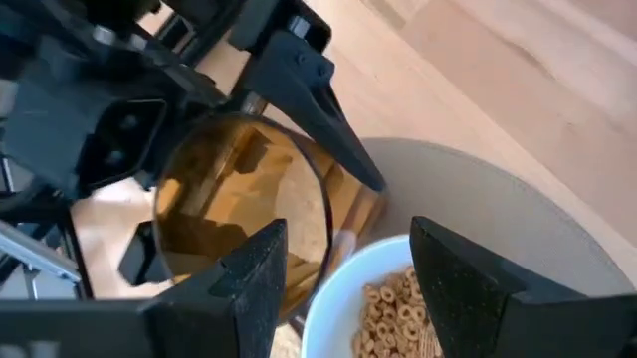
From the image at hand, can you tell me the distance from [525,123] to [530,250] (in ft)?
0.291

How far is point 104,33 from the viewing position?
123mm

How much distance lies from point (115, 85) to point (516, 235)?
0.814 feet

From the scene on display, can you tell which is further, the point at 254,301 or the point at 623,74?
the point at 623,74

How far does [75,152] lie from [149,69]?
0.050m

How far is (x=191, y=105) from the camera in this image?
0.157m

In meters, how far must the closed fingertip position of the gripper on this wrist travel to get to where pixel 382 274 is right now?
0.133

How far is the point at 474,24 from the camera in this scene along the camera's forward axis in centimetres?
25.6

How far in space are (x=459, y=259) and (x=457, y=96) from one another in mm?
211

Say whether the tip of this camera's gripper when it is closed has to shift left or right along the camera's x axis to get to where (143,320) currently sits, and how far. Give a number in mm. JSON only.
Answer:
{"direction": "left", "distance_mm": 29}

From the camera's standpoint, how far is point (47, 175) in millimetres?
118

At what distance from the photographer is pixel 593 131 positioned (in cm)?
21.1

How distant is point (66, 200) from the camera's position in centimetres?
47.0

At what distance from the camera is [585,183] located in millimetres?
208

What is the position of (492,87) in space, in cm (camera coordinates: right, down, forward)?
(13.3, -6.8, 24.3)

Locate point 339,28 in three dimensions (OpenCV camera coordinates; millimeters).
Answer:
(22, -145, 313)

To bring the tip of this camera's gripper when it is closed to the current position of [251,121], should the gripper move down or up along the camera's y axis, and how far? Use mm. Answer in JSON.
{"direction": "up", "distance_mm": 45}

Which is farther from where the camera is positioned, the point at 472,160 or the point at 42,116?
the point at 472,160

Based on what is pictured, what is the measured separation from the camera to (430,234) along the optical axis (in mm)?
91

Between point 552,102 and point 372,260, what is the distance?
16.7cm

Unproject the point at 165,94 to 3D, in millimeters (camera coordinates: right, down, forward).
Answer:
(-70, -38, 148)

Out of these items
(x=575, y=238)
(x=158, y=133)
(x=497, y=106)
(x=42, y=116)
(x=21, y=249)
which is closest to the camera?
(x=42, y=116)

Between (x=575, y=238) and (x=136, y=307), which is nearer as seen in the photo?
(x=136, y=307)

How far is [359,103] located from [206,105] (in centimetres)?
16.2

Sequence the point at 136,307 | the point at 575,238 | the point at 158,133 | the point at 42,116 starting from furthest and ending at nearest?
the point at 575,238
the point at 158,133
the point at 42,116
the point at 136,307

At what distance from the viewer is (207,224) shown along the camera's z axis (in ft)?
0.560

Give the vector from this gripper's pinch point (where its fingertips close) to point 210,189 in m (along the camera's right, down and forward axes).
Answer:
(-0.067, -0.012, 0.062)
